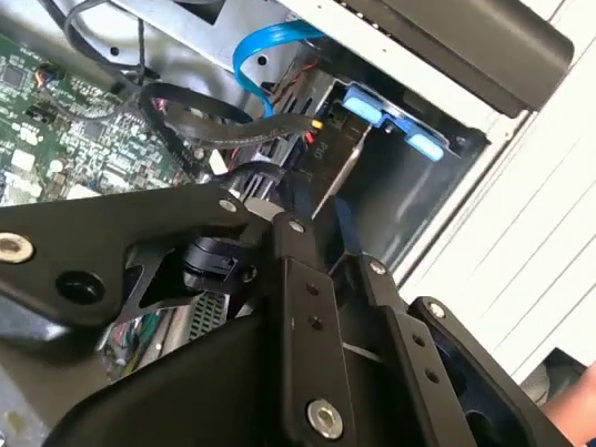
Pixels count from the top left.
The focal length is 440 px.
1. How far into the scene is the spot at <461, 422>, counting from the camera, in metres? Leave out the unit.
0.077
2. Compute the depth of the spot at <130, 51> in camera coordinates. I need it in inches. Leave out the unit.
12.0
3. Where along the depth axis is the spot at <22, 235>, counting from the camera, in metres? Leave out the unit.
0.071
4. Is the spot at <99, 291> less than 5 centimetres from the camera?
No
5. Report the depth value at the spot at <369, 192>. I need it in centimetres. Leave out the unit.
27.8
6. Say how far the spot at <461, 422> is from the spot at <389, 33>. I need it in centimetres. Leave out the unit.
13.5
